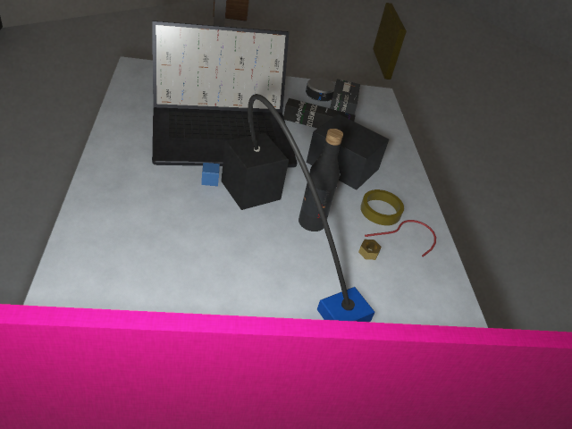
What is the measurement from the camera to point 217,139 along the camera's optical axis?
126.5cm

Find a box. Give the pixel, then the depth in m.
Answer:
(310, 113), 1.371 m

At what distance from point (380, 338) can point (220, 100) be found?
993 millimetres

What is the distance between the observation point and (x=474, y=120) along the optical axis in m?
2.986

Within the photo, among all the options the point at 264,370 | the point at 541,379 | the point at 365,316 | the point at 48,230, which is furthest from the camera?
the point at 48,230

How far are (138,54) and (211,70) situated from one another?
1815 millimetres

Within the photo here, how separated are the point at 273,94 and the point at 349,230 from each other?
47.1 centimetres

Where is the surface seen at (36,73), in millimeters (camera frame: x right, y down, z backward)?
(-1268, -715, -2625)

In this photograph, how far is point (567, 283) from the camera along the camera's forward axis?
6.904 feet

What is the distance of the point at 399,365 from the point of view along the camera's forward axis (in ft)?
1.722

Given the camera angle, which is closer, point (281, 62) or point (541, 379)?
point (541, 379)

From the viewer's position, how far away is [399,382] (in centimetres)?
54.9

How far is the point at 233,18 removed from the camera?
347.9 centimetres

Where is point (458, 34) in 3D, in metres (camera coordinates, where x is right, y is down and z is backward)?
(1.316, -1.370, -3.934)

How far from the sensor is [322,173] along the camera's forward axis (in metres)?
1.001

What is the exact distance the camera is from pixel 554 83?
3.543 metres

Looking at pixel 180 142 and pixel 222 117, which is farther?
pixel 222 117

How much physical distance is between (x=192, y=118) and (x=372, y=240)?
0.566 metres
